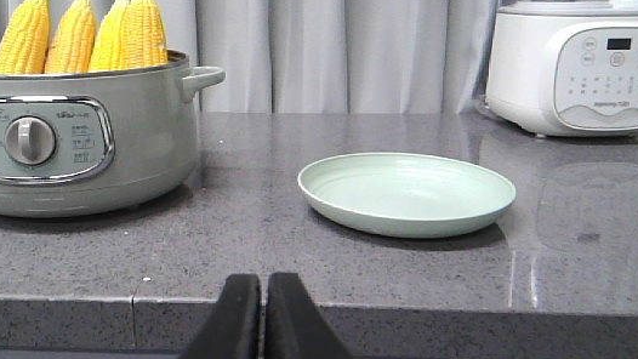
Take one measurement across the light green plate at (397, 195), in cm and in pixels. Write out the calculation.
Physical span ~ 18.5 cm
Edges: (305, 195), (514, 195)
Span in pixels = 514 - 305 = 209 px
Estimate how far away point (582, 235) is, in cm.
52.1
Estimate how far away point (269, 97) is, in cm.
102.6
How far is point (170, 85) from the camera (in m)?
0.557
